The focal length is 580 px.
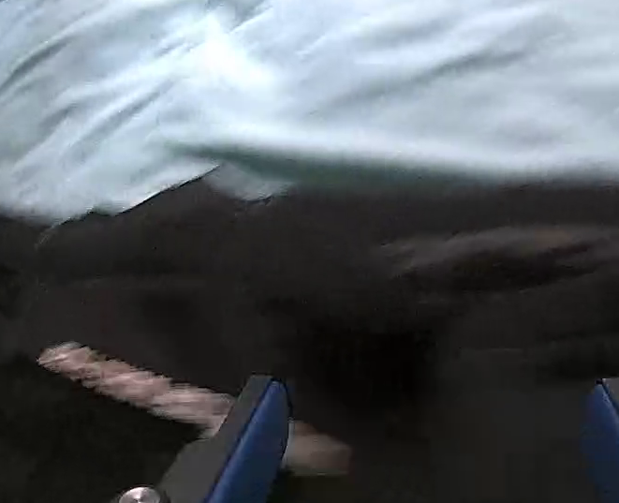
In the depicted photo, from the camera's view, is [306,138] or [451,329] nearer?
[451,329]

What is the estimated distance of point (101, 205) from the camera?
41.2 cm

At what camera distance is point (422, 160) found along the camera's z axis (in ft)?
0.94

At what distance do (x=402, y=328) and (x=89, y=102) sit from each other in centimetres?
36.5

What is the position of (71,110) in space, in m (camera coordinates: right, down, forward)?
(-0.219, -0.121, 0.478)

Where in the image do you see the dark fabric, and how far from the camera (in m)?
[446,289], 0.230 m

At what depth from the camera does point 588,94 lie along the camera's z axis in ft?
0.81

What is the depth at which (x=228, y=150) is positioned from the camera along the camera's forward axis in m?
0.36

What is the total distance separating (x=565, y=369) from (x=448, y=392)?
47 millimetres

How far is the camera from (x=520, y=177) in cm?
25.4

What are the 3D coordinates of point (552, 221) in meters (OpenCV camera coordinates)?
(0.100, -0.012, 0.222)

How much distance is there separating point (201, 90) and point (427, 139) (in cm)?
18.4

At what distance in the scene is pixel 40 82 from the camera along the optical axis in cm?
52.9

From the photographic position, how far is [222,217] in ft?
0.98

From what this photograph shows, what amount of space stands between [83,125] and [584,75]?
39.0cm

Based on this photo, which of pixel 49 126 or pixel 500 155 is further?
pixel 49 126

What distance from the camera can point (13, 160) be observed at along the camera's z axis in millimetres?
513

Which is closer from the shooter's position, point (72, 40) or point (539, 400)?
point (539, 400)
